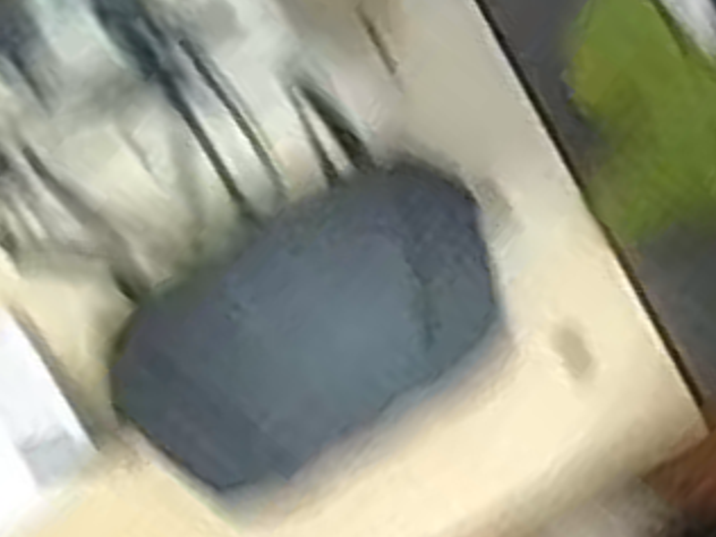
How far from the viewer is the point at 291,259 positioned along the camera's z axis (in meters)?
0.978

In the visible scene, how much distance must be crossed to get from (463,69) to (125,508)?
0.305 meters

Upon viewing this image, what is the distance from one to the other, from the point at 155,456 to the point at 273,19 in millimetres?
259

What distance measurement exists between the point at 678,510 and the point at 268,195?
0.442m

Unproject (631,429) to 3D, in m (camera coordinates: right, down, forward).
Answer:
(0.155, 0.092, 0.973)

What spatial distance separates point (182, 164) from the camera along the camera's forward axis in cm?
99.1

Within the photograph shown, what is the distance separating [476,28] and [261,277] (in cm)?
19.0

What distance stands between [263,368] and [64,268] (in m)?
0.122

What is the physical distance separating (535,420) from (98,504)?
244 millimetres

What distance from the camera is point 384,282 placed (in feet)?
3.219

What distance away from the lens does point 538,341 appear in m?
0.973

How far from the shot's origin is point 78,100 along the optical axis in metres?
0.996

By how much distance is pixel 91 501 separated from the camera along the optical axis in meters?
0.955

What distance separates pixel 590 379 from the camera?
97.1cm

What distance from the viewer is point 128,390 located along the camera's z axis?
0.964 meters

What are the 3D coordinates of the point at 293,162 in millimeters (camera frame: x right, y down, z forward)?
(-37, -61, 989)

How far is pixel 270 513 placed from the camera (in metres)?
0.966

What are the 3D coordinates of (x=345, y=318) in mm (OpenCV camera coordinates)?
(-7, 28, 980)
